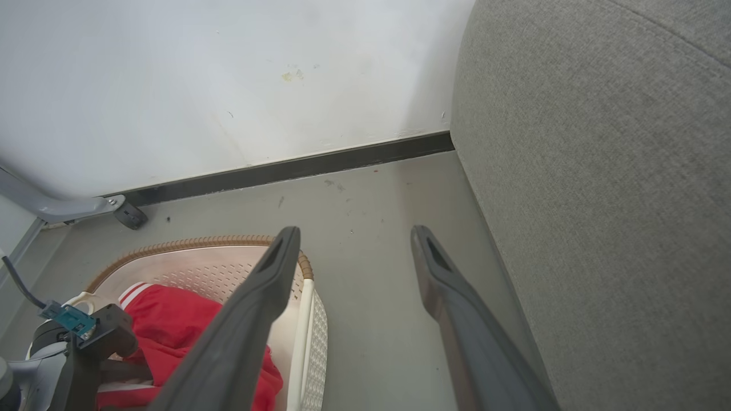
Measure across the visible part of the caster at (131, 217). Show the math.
Physical span ≈ 5.5 cm
Endpoints: (120, 207), (141, 226)
Span in pixels = sqrt((141 - 120)^2 + (226 - 207)^2) = 28 px
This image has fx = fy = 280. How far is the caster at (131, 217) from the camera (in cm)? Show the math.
Depth = focal length * physical span / span in pixels = 280 * 5.5 / 28 = 55.0 cm
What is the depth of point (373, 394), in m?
0.343
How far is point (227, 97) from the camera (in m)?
0.442
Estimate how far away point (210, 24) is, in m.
0.359
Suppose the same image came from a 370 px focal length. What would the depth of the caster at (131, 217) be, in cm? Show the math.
Depth = focal length * physical span / span in pixels = 370 * 5.5 / 28 = 72.7 cm
